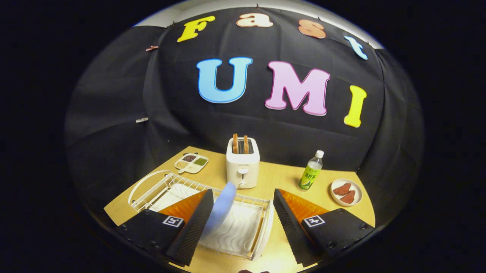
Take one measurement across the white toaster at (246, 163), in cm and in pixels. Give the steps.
Actual size ~ 11.1 cm
Edge pixels: (226, 163), (259, 163)
Apparent size = 259 - 226 = 33 px
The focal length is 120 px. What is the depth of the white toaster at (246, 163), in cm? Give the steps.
Depth = focal length * actual size / apparent size = 120 * 11.1 / 33 = 40.4 cm
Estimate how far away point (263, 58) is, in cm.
49.8
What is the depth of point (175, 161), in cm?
59.9
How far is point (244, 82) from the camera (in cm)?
56.9
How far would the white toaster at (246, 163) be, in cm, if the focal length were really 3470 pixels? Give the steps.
Depth = focal length * actual size / apparent size = 3470 * 11.1 / 33 = 1167.2 cm
